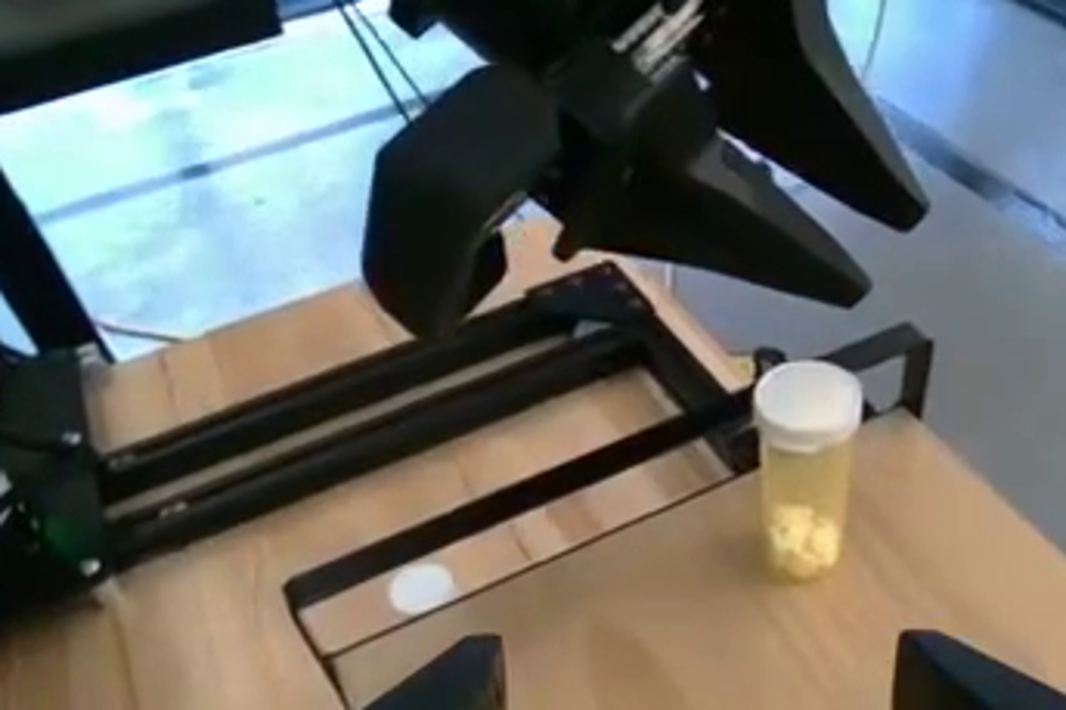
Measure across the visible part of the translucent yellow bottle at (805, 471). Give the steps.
True span ~ 2.3 cm
Edge pixels: (760, 471), (850, 471)
Apparent span = 850 - 760 = 90 px
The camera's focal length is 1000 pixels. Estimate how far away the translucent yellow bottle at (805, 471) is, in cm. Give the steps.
Distance = focal length * true span / apparent span = 1000 * 2.3 / 90 = 25.6 cm
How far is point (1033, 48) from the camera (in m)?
2.55
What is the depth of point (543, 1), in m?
0.23
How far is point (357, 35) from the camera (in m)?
2.81
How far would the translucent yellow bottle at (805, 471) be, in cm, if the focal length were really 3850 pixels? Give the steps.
Distance = focal length * true span / apparent span = 3850 * 2.3 / 90 = 98.4 cm
